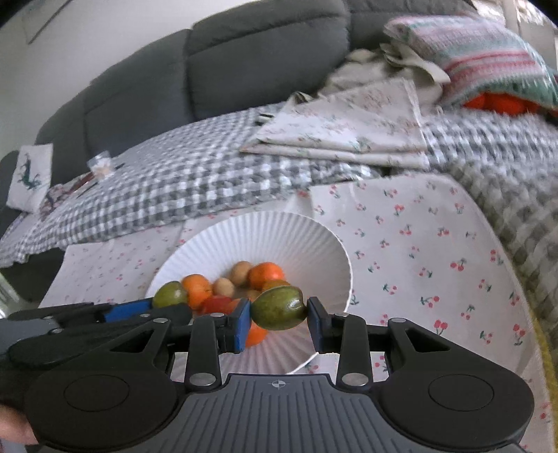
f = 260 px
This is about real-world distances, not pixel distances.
The point at [403, 338] and the point at [300, 31] are 88.0 centimeters apart.
The point at [461, 183] and the point at [462, 186] sit about 0.8 centimeters from each other.
The nearer to the camera, of the point at [480, 319] and the point at [461, 183], is the point at [480, 319].
From where the picture was taken, the point at [469, 221] is about 22.8 centimeters away.
The vector from the point at [275, 243] to the point at [480, 319] has a length of 22.7 centimeters.
Relative to the camera, the point at [403, 338] sits at a depth of 7.2 centimeters.
The estimated depth of the point at [462, 186] from the camera is 26.7 centimeters.
Measured from the camera, the point at [275, 243] is 29.4 centimeters away.
